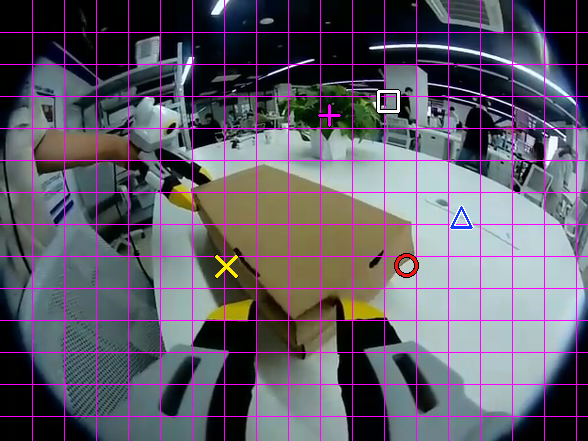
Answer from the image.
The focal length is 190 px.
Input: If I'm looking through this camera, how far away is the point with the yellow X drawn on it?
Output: It's roughly 26.8 centimetres from the lens.
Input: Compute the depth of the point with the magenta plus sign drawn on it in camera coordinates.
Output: 57.7 centimetres from the camera.
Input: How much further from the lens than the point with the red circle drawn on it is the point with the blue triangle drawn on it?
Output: The point with the blue triangle drawn on it is 8.3 centimetres farther back.
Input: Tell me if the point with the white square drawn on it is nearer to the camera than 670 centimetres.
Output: yes
